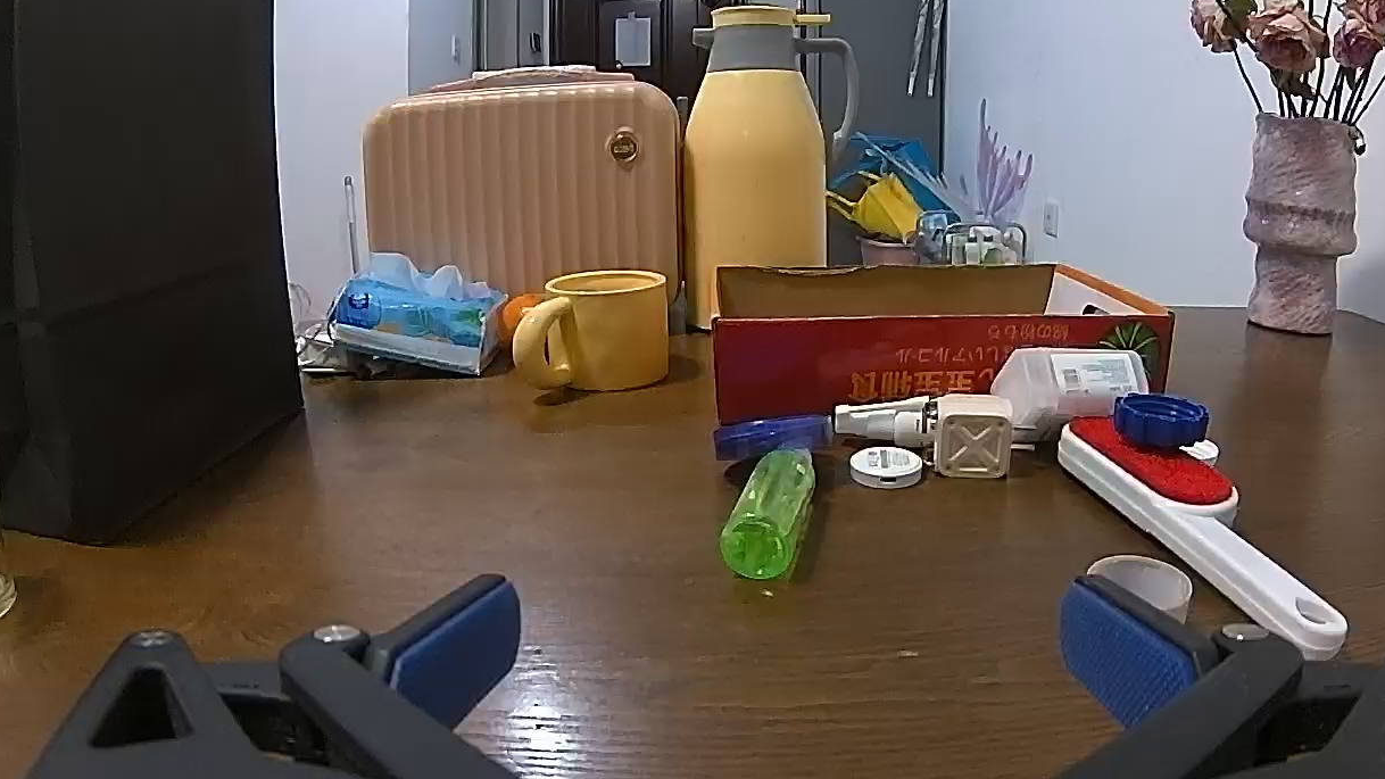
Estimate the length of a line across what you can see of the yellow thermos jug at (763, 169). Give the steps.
True size ≈ 13.8 cm
Endpoints: (684, 161), (827, 176)
Size in pixels = √((827 - 684)² + (176 - 161)²) = 144 px
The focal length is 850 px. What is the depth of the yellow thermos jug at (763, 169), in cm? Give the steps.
Distance from the camera = focal length · true size / size in pixels = 850 · 13.8 / 144 = 81.5 cm
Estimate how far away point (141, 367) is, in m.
0.391
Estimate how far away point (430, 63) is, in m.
2.862
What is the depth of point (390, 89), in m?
2.627
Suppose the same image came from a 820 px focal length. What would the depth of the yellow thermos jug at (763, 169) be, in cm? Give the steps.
Distance from the camera = focal length · true size / size in pixels = 820 · 13.8 / 144 = 78.6 cm
